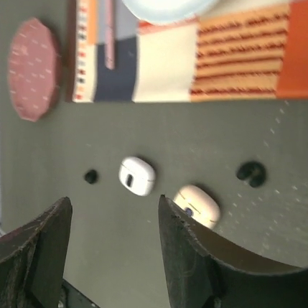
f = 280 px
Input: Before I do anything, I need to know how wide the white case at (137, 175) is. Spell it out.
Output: Five centimetres.
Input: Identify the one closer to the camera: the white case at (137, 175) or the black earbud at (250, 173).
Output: The black earbud.
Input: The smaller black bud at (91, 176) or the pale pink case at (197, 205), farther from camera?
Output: The smaller black bud.
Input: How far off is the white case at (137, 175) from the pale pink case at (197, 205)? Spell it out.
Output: Nine centimetres.
